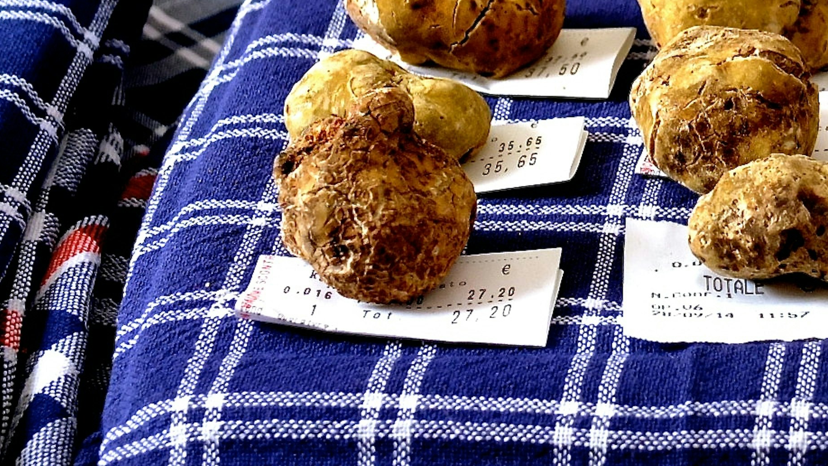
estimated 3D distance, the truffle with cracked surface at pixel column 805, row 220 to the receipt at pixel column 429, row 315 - 6.9 centimeters
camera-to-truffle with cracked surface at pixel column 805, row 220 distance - 47.3 centimeters
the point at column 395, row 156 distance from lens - 49.0 centimeters
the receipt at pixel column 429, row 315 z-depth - 48.6 centimeters
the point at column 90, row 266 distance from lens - 53.9 centimeters
